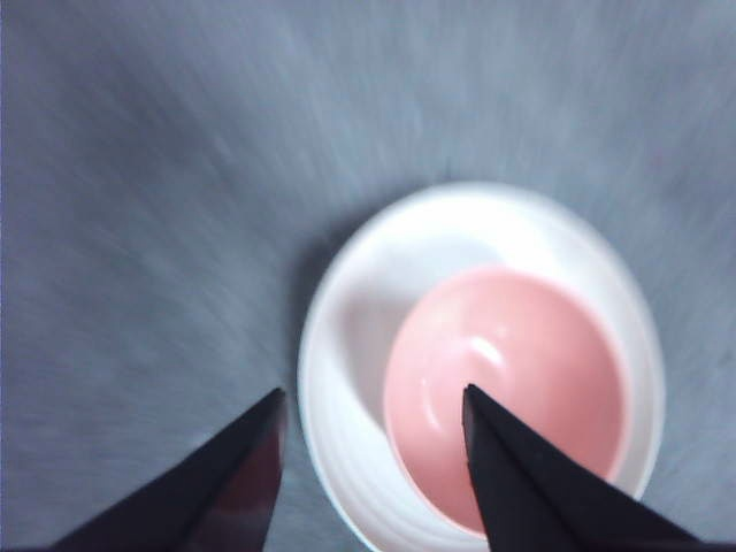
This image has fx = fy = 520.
1. How far forward is the bowl at <518, 368>, measured from the fingertips along where the gripper points, in inches?
approx. 5.9 inches
2. Tell me the sideways offset of the bowl at <518, 368> relative to the end effector. (Unit: inches)
right by 3.1 inches
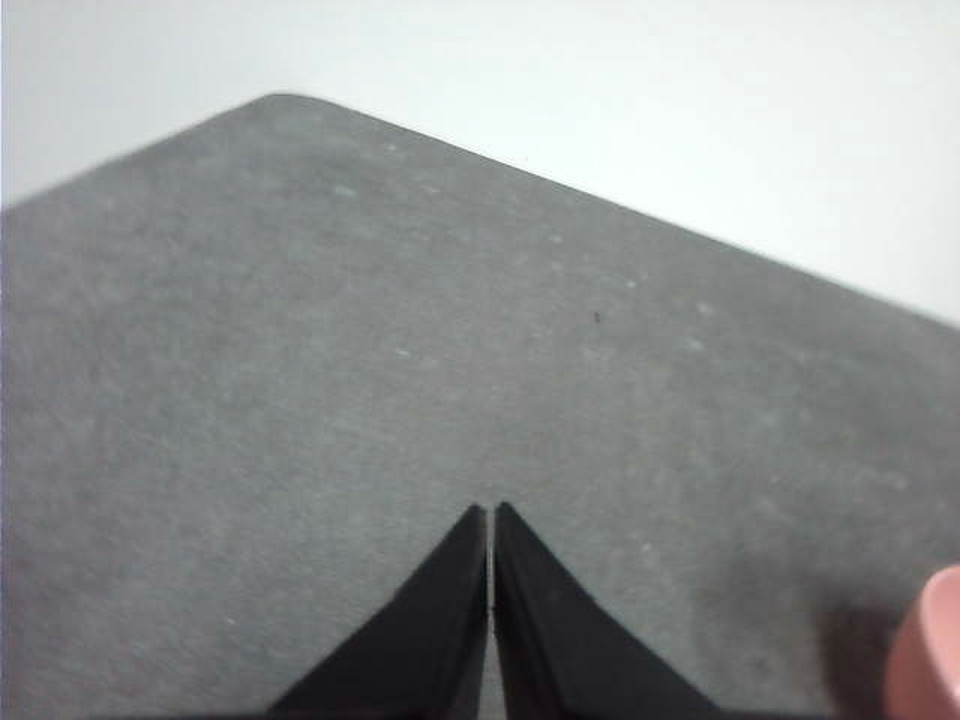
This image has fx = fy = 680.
3. How far forward is the red bowl at <929, 653>, measured from the fingertips along where the gripper points, in inches?
approx. 3.1 inches
4. Tell me the sideways offset of the red bowl at <929, 653> relative to the end effector. (Unit: inches)
right by 5.9 inches
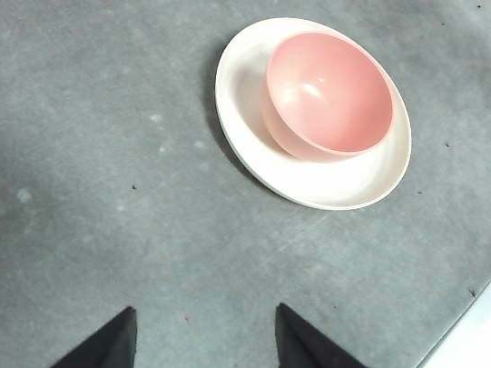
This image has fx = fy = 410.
5. How far forward is the plate at <346, 182>, measured from the fingertips along where the gripper points, in inches?
approx. 10.9 inches
6. Tell me the sideways offset of the bowl at <328, 91> relative to the end effector. (Unit: inches)
right by 4.6 inches
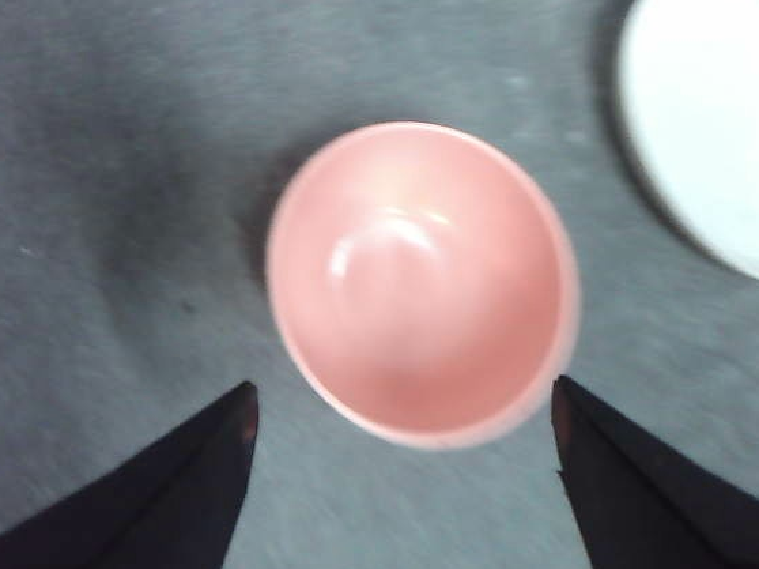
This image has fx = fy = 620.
7. How far forward is the bowl at <422, 281>, measured from the fingertips along where the gripper points, in inches?
approx. 6.2 inches
8. Tell me the sideways offset of the plate at <731, 112> relative to the end effector. (Unit: inches)
right by 7.7 inches
